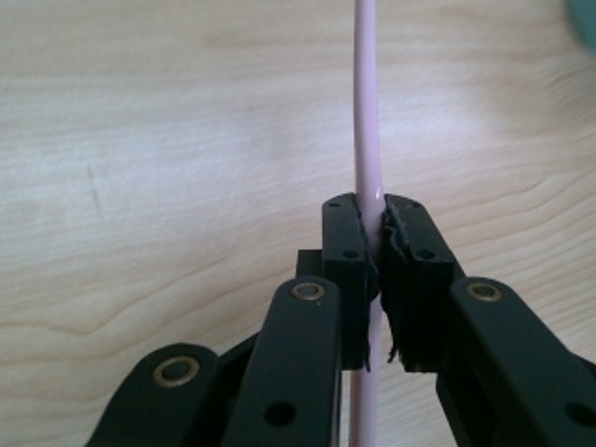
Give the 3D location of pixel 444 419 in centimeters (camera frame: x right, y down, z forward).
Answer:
(6.6, 8.9, 17.7)

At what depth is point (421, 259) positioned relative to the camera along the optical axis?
0.08 meters

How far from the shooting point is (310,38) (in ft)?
0.59

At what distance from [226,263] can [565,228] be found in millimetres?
170

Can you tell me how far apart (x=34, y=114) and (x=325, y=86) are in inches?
4.53

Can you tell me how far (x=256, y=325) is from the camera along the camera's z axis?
0.552ft

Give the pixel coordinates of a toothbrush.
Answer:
(365, 120)

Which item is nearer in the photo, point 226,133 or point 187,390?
point 187,390

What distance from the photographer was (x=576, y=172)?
0.660 ft

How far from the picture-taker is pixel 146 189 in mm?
165

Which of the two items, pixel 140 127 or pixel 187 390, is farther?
pixel 140 127

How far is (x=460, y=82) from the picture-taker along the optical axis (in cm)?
19.3

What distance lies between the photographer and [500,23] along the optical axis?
0.20 m

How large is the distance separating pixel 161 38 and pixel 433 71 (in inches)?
4.84

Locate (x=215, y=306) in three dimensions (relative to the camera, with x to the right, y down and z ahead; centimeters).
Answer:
(-3.3, 3.3, 16.6)

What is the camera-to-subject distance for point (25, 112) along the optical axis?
0.523 feet

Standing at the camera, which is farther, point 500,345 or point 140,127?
point 140,127

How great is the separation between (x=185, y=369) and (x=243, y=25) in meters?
0.16
